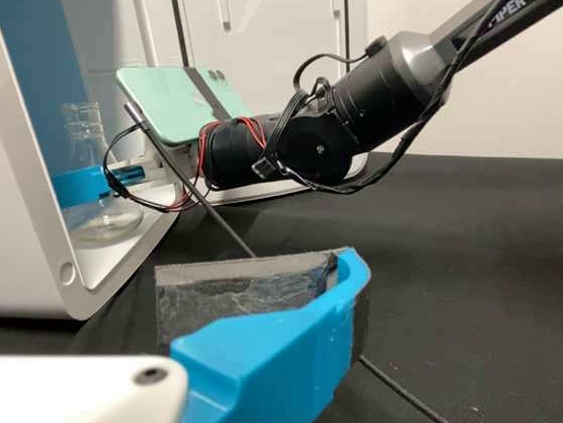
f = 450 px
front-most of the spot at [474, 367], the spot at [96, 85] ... The spot at [474, 367]
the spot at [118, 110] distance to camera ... 55 centimetres
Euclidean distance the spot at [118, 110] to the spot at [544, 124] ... 57 centimetres
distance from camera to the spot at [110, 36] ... 52 centimetres
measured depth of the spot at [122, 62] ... 53 centimetres
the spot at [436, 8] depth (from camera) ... 65 centimetres
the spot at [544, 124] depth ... 64 centimetres
